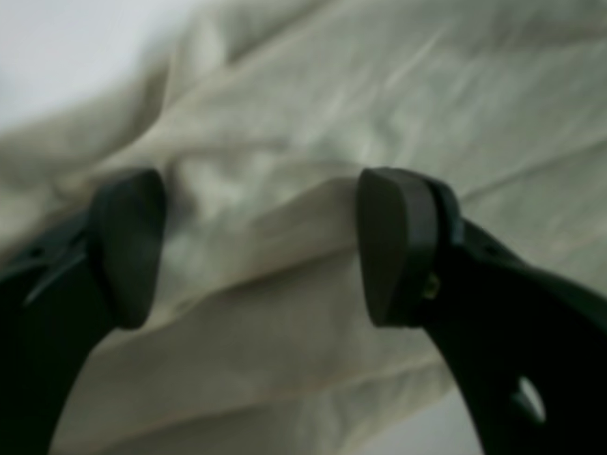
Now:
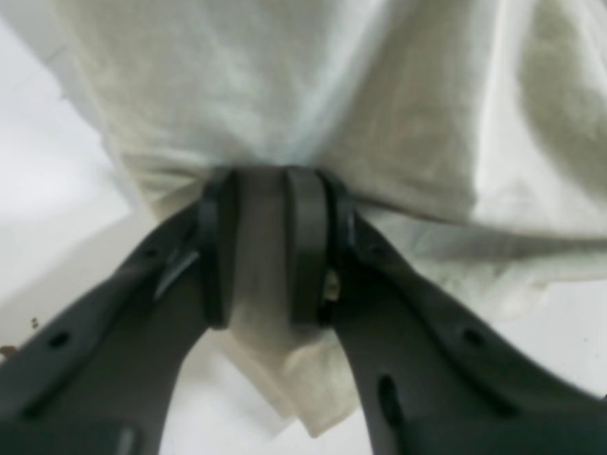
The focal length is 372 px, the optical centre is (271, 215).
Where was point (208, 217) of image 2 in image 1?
moved
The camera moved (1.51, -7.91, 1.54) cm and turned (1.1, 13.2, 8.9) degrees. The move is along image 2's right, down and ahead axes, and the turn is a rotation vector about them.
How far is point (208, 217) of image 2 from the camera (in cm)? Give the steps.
In image 1: it moved, so can't triangulate
Depth ≈ 8.8 cm
